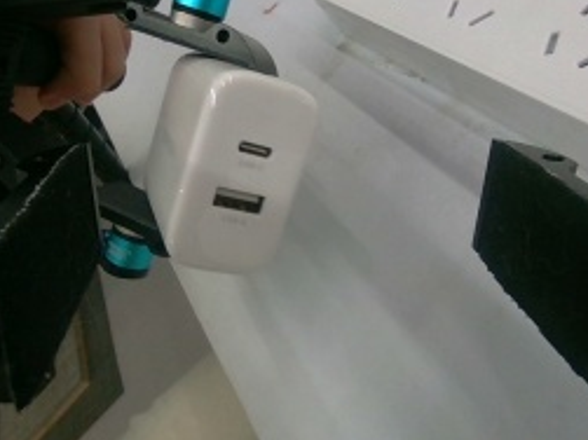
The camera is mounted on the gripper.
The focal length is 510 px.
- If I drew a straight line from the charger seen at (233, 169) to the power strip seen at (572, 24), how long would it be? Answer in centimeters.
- 10.4 cm.
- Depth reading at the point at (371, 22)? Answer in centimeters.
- 20.2 cm.
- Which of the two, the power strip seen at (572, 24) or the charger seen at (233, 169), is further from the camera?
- The power strip.
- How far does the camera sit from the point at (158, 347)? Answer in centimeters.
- 132.2 cm.
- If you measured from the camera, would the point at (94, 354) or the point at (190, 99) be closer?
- The point at (190, 99).
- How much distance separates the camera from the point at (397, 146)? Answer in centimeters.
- 20.4 cm.
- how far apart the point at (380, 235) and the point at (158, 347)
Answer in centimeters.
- 124.2 cm.
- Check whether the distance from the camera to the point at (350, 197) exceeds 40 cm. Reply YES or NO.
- NO.
